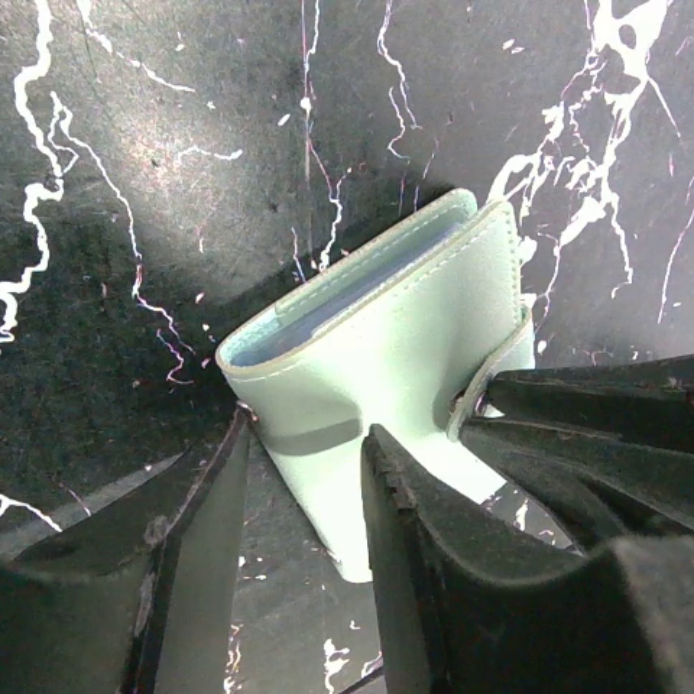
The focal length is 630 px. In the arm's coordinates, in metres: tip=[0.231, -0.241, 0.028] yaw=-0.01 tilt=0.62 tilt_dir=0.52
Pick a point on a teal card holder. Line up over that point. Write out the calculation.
Teal card holder: pixel (388, 340)
Where the gripper would land: (299, 427)
Offset right in the picture ≈ 0.019 m
Offset up in the picture ≈ 0.022 m
Picture right, in the arm's axes = (cos(yaw), sin(yaw)) = (cos(-0.01), sin(-0.01)) = (1.000, -0.010)
Picture up, in the arm's axes = (-sin(yaw), cos(yaw)) = (0.010, 1.000)
Move = offset right × picture right + offset up × picture up = 0.019 × (1.000, -0.010) + 0.022 × (0.010, 1.000) = (0.019, 0.022) m
Target = tip + move = (0.231, -0.241) + (0.019, 0.022) = (0.250, -0.219) m
Distance to move = √(0.019² + 0.022²) = 0.029 m
Lined up before moving (within 0.02 m)? 0.029 ≥ 0.02, so no
